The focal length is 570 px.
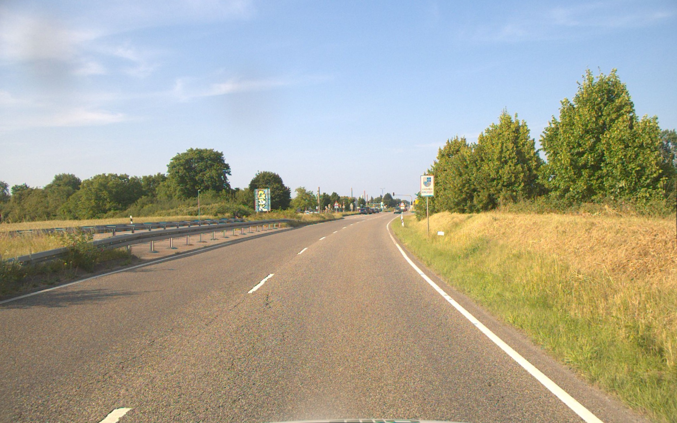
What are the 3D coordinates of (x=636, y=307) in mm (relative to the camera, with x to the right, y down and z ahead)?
(3578, 1161, 6958)

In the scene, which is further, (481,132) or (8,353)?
(481,132)

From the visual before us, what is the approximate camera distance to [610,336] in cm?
618

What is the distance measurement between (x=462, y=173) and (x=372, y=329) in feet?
94.3

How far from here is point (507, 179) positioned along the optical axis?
107 feet

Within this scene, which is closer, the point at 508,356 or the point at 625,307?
the point at 508,356

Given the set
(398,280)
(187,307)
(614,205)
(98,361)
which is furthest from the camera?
(614,205)

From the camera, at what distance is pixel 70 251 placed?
42.3ft

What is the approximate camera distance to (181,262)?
15.7 m

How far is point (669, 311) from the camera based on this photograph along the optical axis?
645 centimetres

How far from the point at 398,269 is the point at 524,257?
11.7ft

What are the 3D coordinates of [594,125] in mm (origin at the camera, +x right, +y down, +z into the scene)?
(8081, -2534, 18386)

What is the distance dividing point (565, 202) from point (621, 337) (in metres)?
14.5

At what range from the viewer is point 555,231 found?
12.5 m

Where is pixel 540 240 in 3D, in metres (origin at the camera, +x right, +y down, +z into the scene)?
(4.42, 0.69, 12.79)

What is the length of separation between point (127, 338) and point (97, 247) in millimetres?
7225

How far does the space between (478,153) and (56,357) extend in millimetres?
30490

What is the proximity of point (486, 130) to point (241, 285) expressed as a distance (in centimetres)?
2682

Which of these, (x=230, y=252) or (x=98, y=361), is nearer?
(x=98, y=361)

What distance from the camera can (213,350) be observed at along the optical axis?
245 inches

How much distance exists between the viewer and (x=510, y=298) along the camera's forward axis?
9.00 meters

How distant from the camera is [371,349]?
20.7 ft

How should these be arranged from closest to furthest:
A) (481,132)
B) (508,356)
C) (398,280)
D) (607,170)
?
(508,356) < (398,280) < (607,170) < (481,132)
